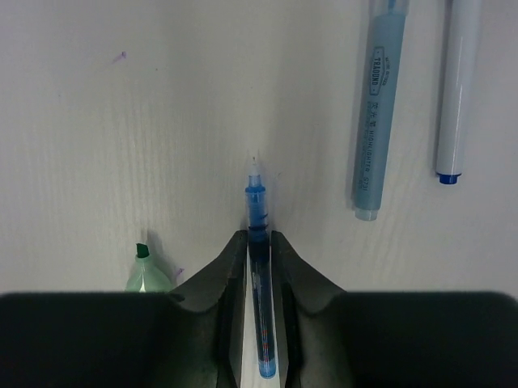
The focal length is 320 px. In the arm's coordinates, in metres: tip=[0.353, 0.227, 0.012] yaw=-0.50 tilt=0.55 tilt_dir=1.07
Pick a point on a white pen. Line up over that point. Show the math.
White pen: at (464, 24)
Where the gripper would land: (258, 238)
Gap right in the image ≈ 0.078 m
Gap up in the image ≈ 0.088 m
Image right, in the arm's axes = (cos(yaw), sin(yaw)) = (cos(-0.50), sin(-0.50)) = (0.878, -0.479)
Image up, in the arm's axes = (-sin(yaw), cos(yaw)) = (0.479, 0.878)
Move = gap right · image right + gap up · image up = 0.078 · (0.878, -0.479) + 0.088 · (0.479, 0.878) = (0.111, 0.040) m
Goal = tip + move = (0.353, 0.227) + (0.111, 0.040) = (0.464, 0.267) m
Length of the move = √(0.111² + 0.040²) = 0.118 m
Lined up before the move (within 0.02 m)? 0.118 ≥ 0.02, so no
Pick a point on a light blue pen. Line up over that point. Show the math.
Light blue pen: at (387, 26)
Where the gripper would land: (258, 238)
Gap right in the image ≈ 0.050 m
Gap up in the image ≈ 0.089 m
Image right, in the arm's axes = (cos(yaw), sin(yaw)) = (cos(-0.50), sin(-0.50)) = (0.878, -0.479)
Image up, in the arm's axes = (-sin(yaw), cos(yaw)) = (0.479, 0.878)
Move = gap right · image right + gap up · image up = 0.050 · (0.878, -0.479) + 0.089 · (0.479, 0.878) = (0.087, 0.054) m
Goal = tip + move = (0.353, 0.227) + (0.087, 0.054) = (0.440, 0.281) m
Length of the move = √(0.087² + 0.054²) = 0.102 m
Lined up before the move (within 0.02 m)? 0.102 ≥ 0.02, so no
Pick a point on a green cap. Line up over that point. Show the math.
Green cap: at (142, 252)
Where the gripper would land: (258, 238)
Gap right in the image ≈ -0.053 m
Gap up in the image ≈ -0.004 m
Image right, in the arm's axes = (cos(yaw), sin(yaw)) = (cos(-0.50), sin(-0.50)) = (0.878, -0.479)
Image up, in the arm's axes = (-sin(yaw), cos(yaw)) = (0.479, 0.878)
Move = gap right · image right + gap up · image up = -0.053 · (0.878, -0.479) + (-0.004) · (0.479, 0.878) = (-0.048, 0.022) m
Goal = tip + move = (0.353, 0.227) + (-0.048, 0.022) = (0.305, 0.249) m
Length of the move = √((-0.048)² + 0.022²) = 0.053 m
Lined up before the move (within 0.02 m)? 0.053 ≥ 0.02, so no
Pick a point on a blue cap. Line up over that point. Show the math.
Blue cap: at (447, 179)
Where the gripper would land: (258, 238)
Gap right in the image ≈ 0.083 m
Gap up in the image ≈ 0.028 m
Image right, in the arm's axes = (cos(yaw), sin(yaw)) = (cos(-0.50), sin(-0.50)) = (0.878, -0.479)
Image up, in the arm's axes = (-sin(yaw), cos(yaw)) = (0.479, 0.878)
Move = gap right · image right + gap up · image up = 0.083 · (0.878, -0.479) + 0.028 · (0.479, 0.878) = (0.086, -0.015) m
Goal = tip + move = (0.353, 0.227) + (0.086, -0.015) = (0.439, 0.212) m
Length of the move = √(0.086² + (-0.015)²) = 0.087 m
Lined up before the move (within 0.02 m)? 0.087 ≥ 0.02, so no
